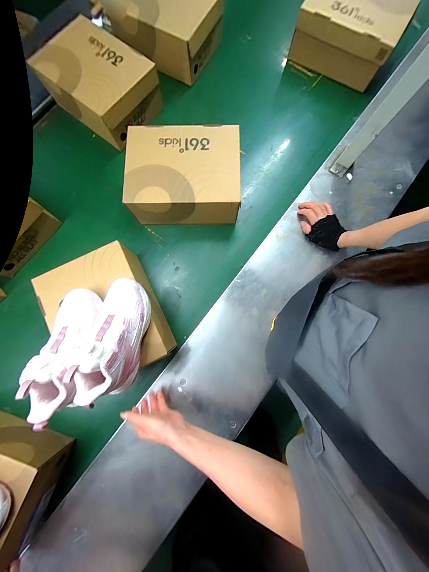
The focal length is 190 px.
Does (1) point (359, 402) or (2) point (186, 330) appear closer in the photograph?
(1) point (359, 402)

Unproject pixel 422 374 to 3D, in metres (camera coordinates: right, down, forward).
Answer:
(0.140, 0.059, 0.129)

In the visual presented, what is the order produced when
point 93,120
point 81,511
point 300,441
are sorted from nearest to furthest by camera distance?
point 300,441 < point 81,511 < point 93,120

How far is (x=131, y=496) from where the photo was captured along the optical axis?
0.452 m

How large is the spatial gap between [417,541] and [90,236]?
710 mm

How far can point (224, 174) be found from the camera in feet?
1.530

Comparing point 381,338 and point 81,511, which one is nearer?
point 381,338

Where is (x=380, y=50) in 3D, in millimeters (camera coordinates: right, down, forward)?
(463, -656, 536)

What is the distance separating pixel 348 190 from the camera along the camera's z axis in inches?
21.90

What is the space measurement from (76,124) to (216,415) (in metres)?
0.971

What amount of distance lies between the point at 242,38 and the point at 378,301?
0.999 m

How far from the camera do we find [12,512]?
0.362 meters

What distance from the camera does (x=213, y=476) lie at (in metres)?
0.301

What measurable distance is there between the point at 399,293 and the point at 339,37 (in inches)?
33.46

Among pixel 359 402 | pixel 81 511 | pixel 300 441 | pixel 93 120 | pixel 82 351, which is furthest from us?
pixel 93 120

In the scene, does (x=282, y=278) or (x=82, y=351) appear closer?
(x=82, y=351)

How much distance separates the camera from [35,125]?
630mm

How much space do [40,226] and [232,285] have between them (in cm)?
54.3

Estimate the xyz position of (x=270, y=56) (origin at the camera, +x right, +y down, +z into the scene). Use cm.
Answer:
(19.8, -81.1, 68.0)

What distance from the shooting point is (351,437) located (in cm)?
15.3

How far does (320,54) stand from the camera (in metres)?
0.608

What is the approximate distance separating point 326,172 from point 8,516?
1055mm

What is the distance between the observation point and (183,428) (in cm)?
34.5
